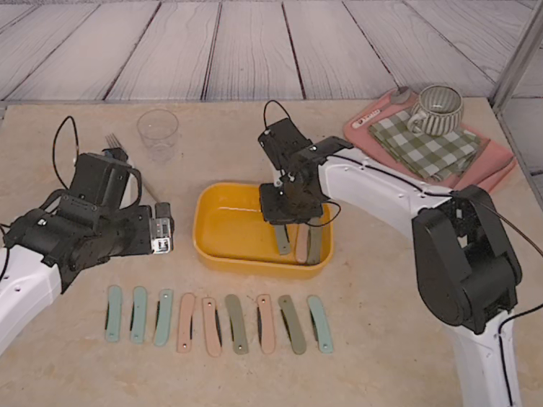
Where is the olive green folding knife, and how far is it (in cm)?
(239, 334), 89.0 cm
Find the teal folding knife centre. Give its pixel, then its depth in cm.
(320, 327), 89.2 cm
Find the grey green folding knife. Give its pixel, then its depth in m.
(293, 325), 0.903 m
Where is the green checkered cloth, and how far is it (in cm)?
(436, 158), 112.0 cm
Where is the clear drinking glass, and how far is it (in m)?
(159, 140), 1.147 m
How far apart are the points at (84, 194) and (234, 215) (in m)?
0.474
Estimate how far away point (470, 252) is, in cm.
58.9
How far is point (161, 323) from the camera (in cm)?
90.4
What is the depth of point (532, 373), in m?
0.853
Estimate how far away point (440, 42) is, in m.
1.162
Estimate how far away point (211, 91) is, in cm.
125.0
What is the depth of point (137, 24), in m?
1.118
